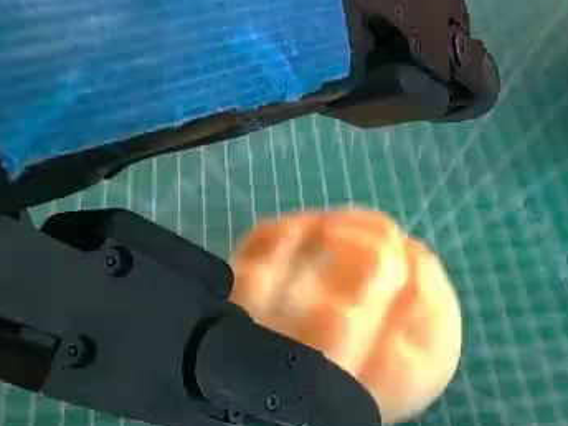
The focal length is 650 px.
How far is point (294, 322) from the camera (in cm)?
17.6
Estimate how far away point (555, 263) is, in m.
0.250
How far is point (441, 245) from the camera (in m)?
0.252
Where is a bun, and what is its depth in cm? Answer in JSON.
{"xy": [352, 306], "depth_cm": 17.7}
